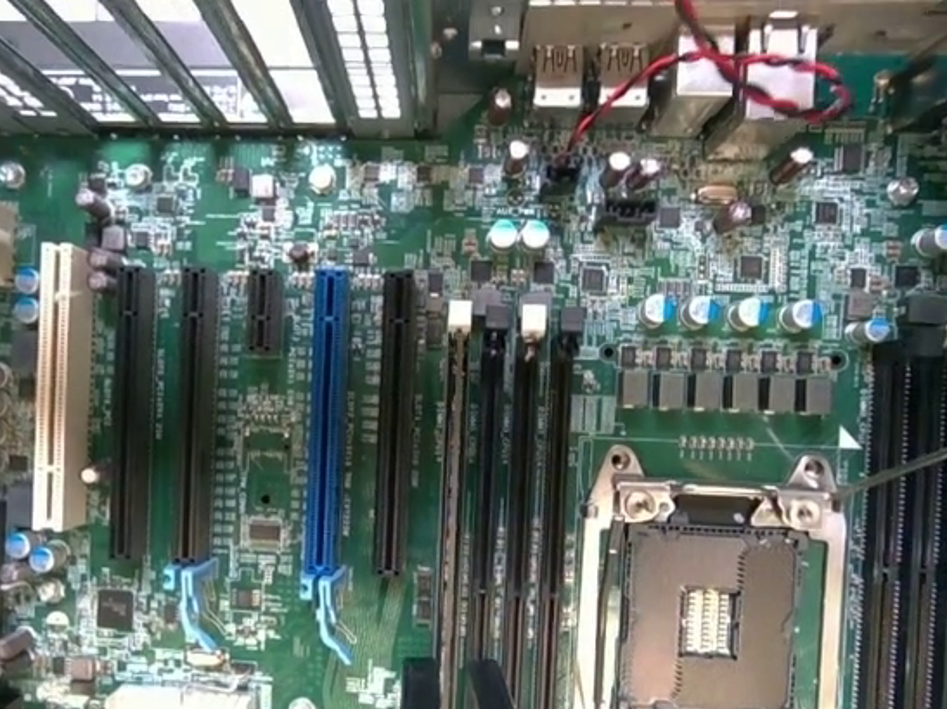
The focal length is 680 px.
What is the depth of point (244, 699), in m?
0.21
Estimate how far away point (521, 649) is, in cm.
20.6
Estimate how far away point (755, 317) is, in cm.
19.5
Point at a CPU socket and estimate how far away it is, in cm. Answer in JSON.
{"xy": [707, 606], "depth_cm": 20.3}
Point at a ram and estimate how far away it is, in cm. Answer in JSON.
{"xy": [450, 521], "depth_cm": 20.8}
